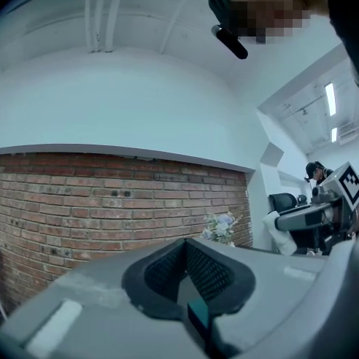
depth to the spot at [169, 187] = 68.0 cm
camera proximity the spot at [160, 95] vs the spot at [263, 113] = the spot at [160, 95]
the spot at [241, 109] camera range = 100.4 cm
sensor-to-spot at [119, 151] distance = 54.5 cm
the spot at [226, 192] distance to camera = 84.6 cm
